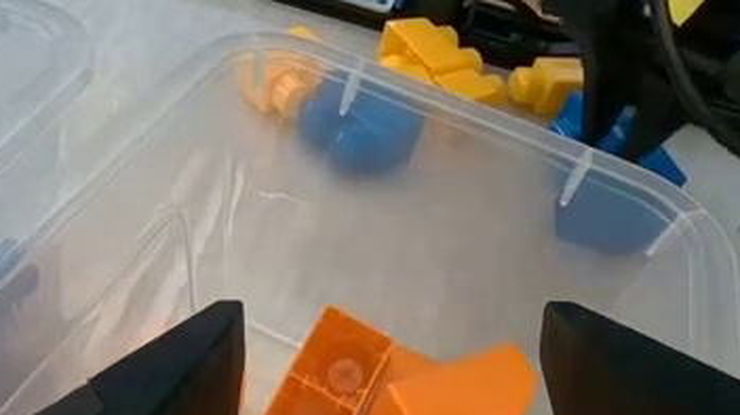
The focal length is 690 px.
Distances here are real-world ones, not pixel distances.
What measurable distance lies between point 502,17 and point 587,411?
0.551 meters

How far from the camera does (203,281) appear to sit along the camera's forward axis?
1.145ft

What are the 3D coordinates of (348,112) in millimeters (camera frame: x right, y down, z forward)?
(-9, -36, 263)

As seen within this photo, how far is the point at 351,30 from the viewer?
0.565 m

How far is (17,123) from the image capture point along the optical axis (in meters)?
0.189

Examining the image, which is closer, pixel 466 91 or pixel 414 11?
pixel 466 91

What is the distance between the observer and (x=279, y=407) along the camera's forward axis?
252 millimetres

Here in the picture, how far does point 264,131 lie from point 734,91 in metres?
0.219

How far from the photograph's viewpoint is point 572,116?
20.10 inches

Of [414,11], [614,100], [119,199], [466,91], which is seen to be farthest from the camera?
[414,11]

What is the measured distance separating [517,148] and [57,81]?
159 mm

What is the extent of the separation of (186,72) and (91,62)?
3.1 cm

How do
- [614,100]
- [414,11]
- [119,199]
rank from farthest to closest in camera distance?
[414,11]
[614,100]
[119,199]

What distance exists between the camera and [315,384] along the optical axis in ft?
0.867

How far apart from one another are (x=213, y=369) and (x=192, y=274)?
263 mm

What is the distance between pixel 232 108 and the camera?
25.7 centimetres

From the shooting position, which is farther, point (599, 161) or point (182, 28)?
point (182, 28)

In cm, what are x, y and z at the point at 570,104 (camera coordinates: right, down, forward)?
(14.7, -7.6, 52.0)

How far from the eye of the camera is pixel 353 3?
565 millimetres

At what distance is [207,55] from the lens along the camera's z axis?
0.239m

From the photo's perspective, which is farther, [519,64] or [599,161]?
[519,64]

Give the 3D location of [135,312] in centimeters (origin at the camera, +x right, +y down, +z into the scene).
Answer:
(-11.1, 5.0, 31.5)

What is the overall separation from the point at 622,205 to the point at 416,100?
8.2cm
